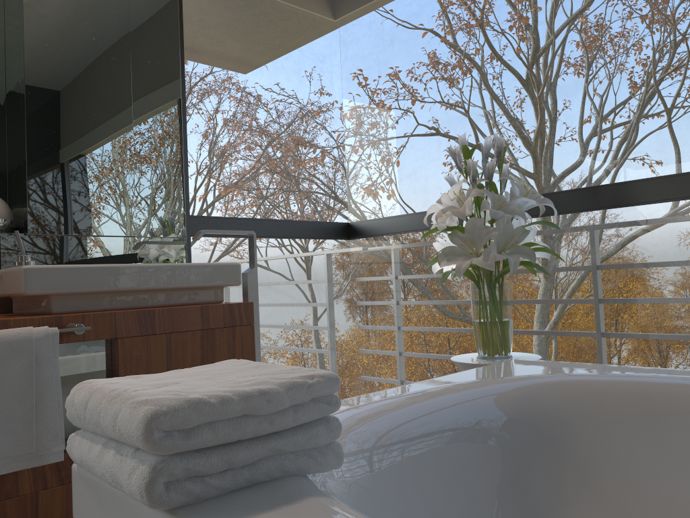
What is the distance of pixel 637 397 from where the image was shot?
4.57ft

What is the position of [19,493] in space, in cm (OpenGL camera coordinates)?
(-88, -65, -162)

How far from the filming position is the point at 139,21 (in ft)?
8.04

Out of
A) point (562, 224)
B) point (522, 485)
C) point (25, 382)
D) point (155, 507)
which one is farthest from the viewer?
point (562, 224)

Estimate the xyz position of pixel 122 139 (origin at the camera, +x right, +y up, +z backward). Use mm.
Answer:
(-874, 445, -2353)

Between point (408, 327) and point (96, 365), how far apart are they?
235 inches

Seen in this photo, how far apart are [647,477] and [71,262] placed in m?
1.95

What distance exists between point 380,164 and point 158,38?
11.1ft

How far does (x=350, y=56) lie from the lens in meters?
5.99

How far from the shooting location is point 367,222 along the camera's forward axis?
313cm

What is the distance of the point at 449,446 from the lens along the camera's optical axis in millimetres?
1270

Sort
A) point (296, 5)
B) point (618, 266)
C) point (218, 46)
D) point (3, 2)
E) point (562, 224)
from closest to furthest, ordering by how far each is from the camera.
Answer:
point (3, 2) < point (296, 5) < point (618, 266) < point (218, 46) < point (562, 224)

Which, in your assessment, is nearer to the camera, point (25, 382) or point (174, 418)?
point (174, 418)

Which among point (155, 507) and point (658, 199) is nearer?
point (155, 507)

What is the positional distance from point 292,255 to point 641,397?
690cm

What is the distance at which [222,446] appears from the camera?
0.76 metres

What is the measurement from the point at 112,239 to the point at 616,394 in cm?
183

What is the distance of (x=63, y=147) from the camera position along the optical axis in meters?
2.19

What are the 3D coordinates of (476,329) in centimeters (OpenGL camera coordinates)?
(45, -26, -205)

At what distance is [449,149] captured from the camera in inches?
83.9

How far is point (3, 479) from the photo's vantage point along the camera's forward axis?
160 cm

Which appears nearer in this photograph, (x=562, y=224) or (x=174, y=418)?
(x=174, y=418)

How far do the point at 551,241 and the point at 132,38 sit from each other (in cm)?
1326
